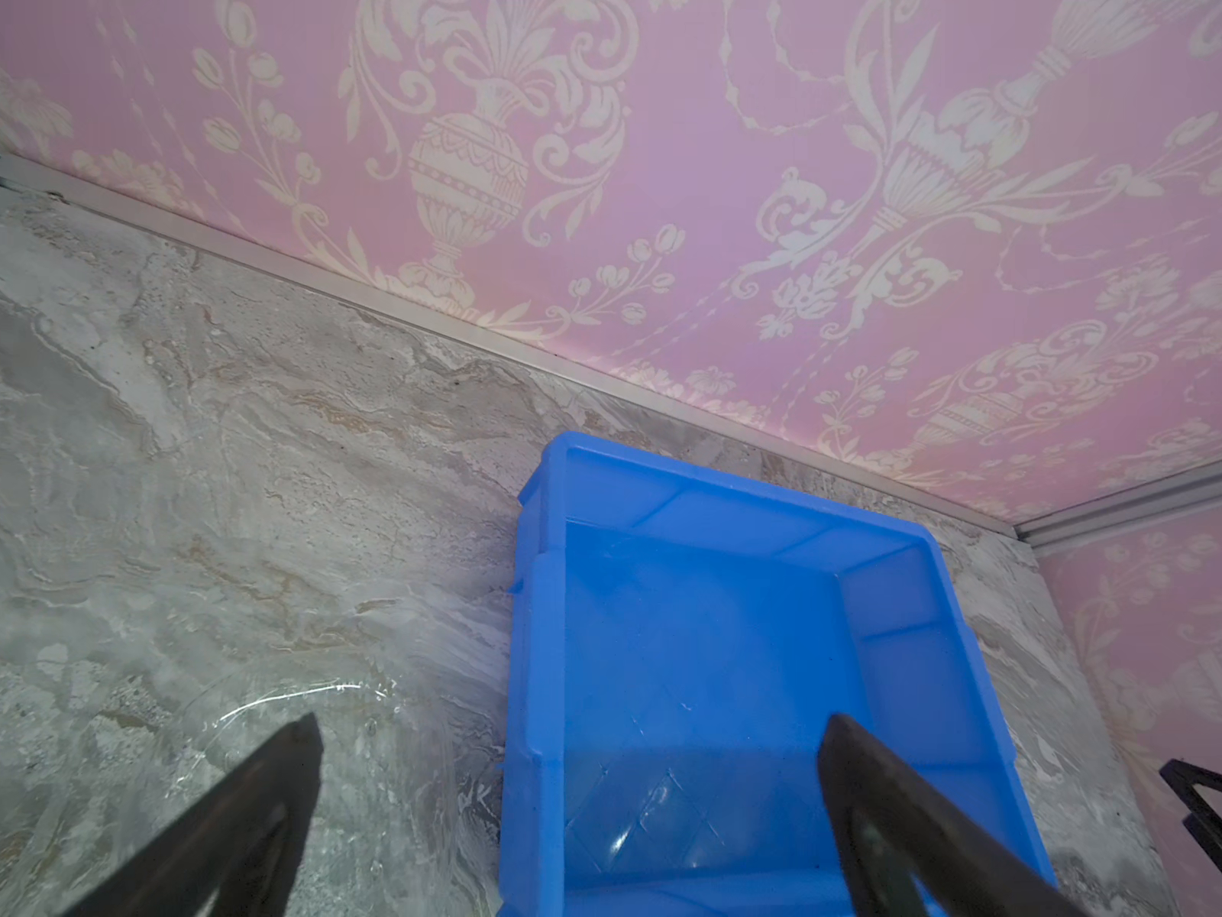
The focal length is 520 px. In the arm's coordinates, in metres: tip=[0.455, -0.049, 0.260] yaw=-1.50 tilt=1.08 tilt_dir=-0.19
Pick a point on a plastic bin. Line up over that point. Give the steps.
Plastic bin: pixel (725, 606)
Spot straight below the gripper: (368, 776)
Gap right in the picture ≈ 0.262 m
Gap up in the picture ≈ 0.115 m
Picture right, in the arm's axes = (cos(yaw), sin(yaw)) = (cos(-1.50), sin(-1.50)) = (0.071, -0.997)
Picture up, in the arm's axes = (-sin(yaw), cos(yaw)) = (0.997, 0.071)
Move = gap right * picture right + gap up * picture up = 0.262 * (0.071, -0.997) + 0.115 * (0.997, 0.071) = (0.133, -0.253) m
Target = tip + move = (0.455, -0.049) + (0.133, -0.253) = (0.588, -0.302) m
Distance to move = sqrt(0.133^2 + (-0.253)^2) = 0.286 m
Lined up before the move (within 0.02 m)? 0.286 >= 0.02, so no
